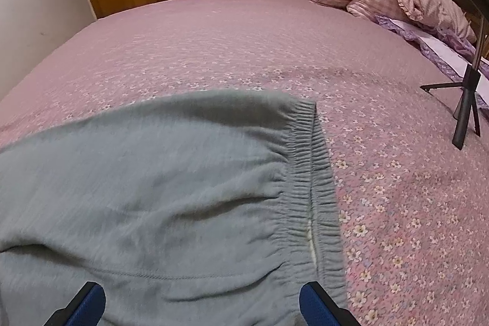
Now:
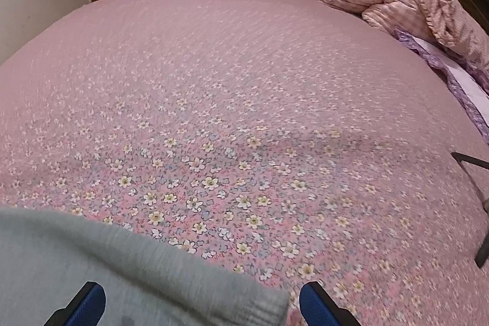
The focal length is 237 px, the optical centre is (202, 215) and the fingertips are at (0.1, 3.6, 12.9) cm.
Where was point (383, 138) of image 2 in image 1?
[358, 70]
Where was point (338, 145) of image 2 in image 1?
[327, 73]
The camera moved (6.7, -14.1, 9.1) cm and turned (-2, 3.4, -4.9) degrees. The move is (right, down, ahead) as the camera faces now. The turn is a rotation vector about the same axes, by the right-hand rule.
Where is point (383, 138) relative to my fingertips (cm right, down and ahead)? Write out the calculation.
In image 1: (358, 70)
Lens distortion: too large to triangulate
Estimated depth: about 19.4 cm
Right of the camera: about 19.8 cm
Down from the camera: about -8.4 cm
From the fingertips = (right, down, depth) - fingertips = (19.8, -8.4, 19.4) - (0.1, 3.6, 12.9) = (19.7, -12.0, 6.5) cm
Would the fingertips close on that exact spot? no
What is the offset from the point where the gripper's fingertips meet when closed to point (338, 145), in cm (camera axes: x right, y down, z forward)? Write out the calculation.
In image 1: (327, 73)
Lens distortion: too large to triangulate
Estimated depth: about 18.9 cm
Right of the camera: about 12.8 cm
Down from the camera: about -6.6 cm
From the fingertips = (right, down, depth) - fingertips = (12.8, -6.6, 18.9) - (0.1, 3.6, 12.9) = (12.7, -10.2, 6.0) cm
Would the fingertips close on that exact spot? no
